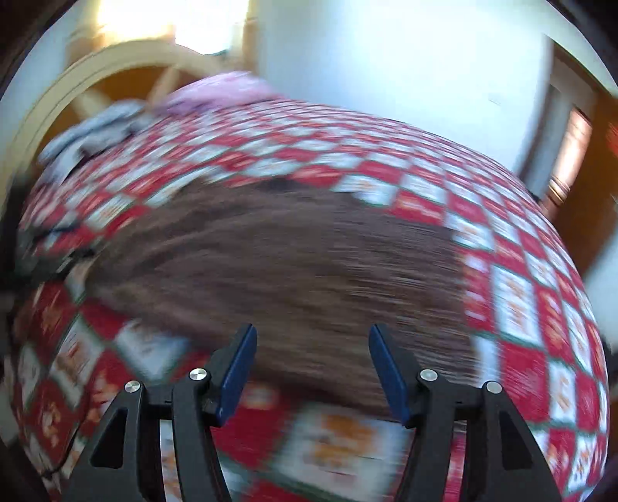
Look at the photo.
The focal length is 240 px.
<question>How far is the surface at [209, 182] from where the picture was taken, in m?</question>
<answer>~0.39 m</answer>
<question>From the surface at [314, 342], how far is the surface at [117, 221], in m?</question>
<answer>~0.35 m</answer>
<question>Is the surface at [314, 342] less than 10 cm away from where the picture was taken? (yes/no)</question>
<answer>no</answer>
